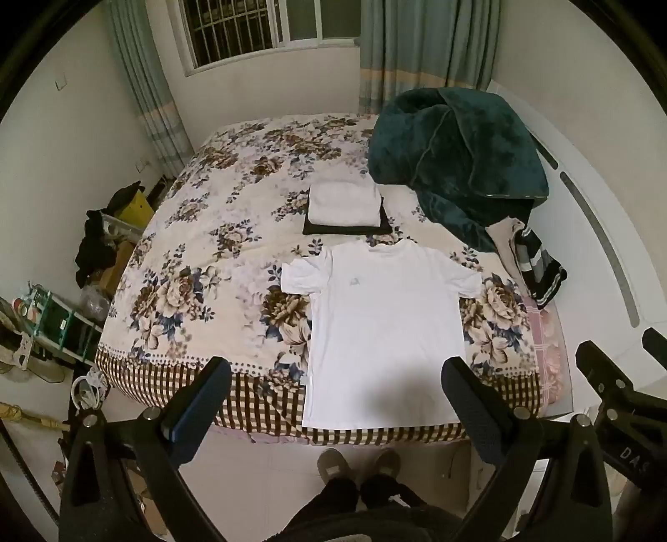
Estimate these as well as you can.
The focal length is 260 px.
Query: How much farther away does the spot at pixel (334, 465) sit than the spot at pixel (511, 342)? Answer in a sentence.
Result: Behind the spot at pixel (511, 342), at a greater camera distance, sits the spot at pixel (334, 465), by 17.4 cm.
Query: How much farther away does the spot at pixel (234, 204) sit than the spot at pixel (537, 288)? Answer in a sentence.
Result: Behind the spot at pixel (537, 288), at a greater camera distance, sits the spot at pixel (234, 204), by 29.7 cm.
